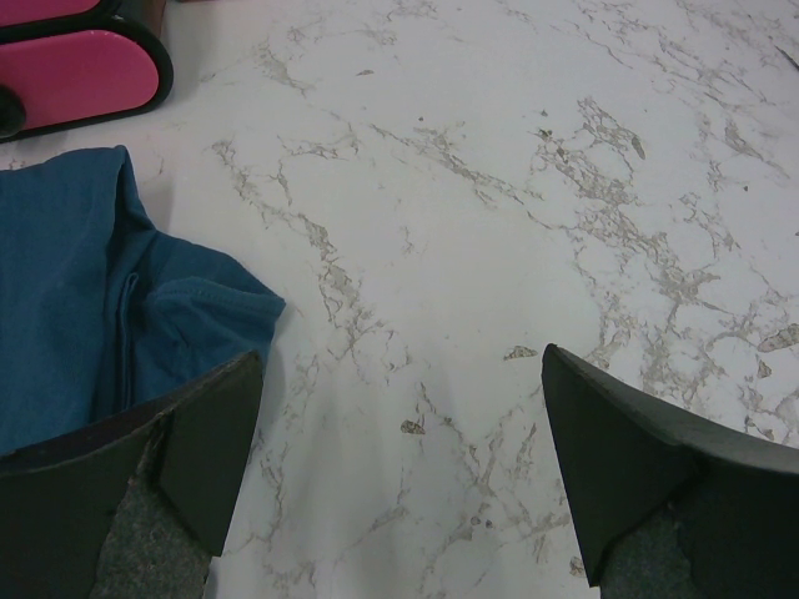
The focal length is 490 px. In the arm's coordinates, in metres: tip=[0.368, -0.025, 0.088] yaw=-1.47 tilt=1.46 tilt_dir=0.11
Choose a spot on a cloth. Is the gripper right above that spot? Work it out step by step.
Cloth: at (120, 311)
Where the gripper would land: (408, 438)
Error right in the image ≈ -0.128 m
Error up in the image ≈ 0.049 m
Image right, in the arm's axes = (cos(yaw), sin(yaw)) = (cos(-1.47), sin(-1.47)) = (0.101, -0.995)
Image up, in the arm's axes = (-sin(yaw), cos(yaw)) = (0.995, 0.101)
Move = error right · image right + error up · image up = -0.128 · (0.101, -0.995) + 0.049 · (0.995, 0.101) = (0.036, 0.132) m
Goal = tip + move = (0.368, -0.025) + (0.036, 0.132) = (0.404, 0.107) m
Length of the move = √(0.036² + 0.132²) = 0.137 m
Lined up (within 0.02 m)? 0.137 ≥ 0.02, so no
